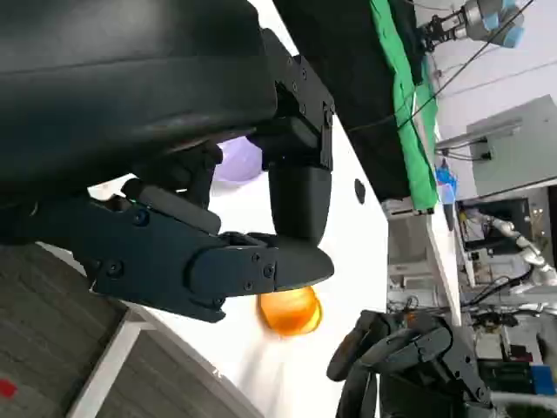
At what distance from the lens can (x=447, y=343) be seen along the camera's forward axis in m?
0.196

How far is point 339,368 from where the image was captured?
22.8 centimetres

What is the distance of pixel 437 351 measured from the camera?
0.627ft
